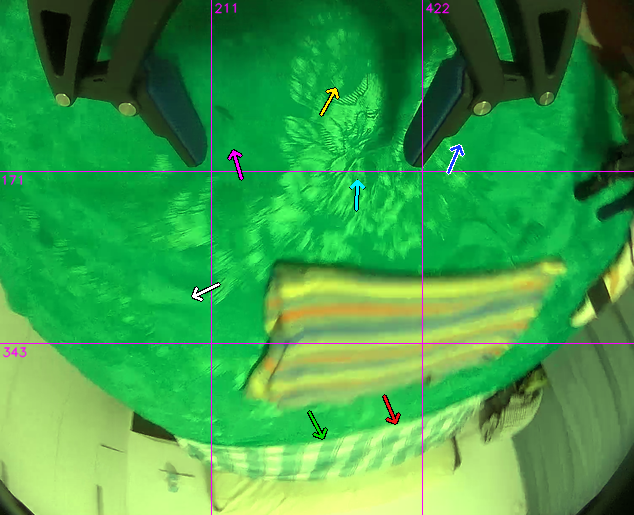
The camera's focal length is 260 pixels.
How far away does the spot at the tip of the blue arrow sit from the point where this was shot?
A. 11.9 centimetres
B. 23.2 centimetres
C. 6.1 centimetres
A. 11.9 centimetres
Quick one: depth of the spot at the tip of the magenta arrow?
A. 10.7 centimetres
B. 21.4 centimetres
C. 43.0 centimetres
A. 10.7 centimetres
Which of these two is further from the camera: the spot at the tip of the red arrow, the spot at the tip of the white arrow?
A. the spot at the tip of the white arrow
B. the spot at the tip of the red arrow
B. the spot at the tip of the red arrow
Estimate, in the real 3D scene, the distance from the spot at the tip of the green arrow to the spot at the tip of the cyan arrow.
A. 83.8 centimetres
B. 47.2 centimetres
A. 83.8 centimetres
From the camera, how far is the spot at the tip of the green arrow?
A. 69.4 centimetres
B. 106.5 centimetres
A. 69.4 centimetres
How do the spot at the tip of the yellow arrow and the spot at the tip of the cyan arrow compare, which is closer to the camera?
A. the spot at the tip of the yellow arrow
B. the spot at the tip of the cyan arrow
A. the spot at the tip of the yellow arrow
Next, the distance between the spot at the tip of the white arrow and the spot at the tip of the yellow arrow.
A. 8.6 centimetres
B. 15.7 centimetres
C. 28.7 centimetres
B. 15.7 centimetres
